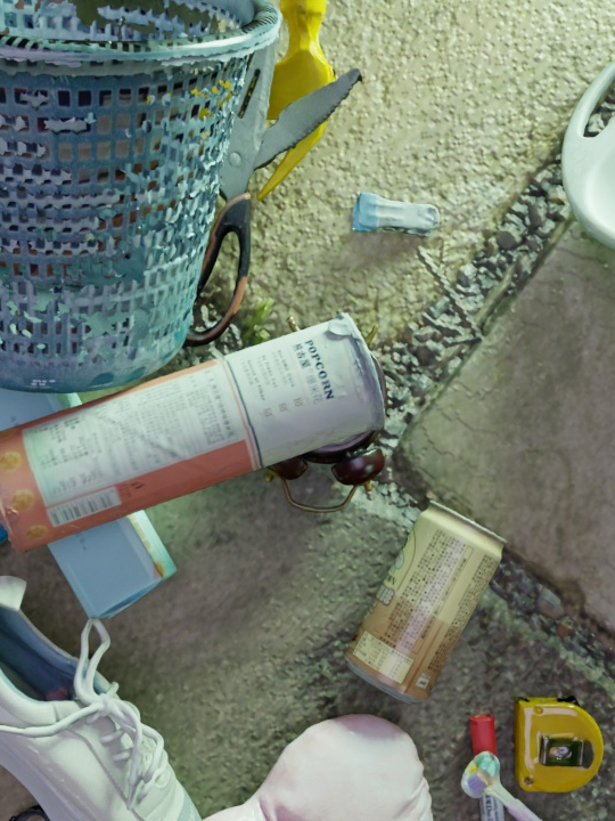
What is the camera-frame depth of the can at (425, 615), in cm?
65.5
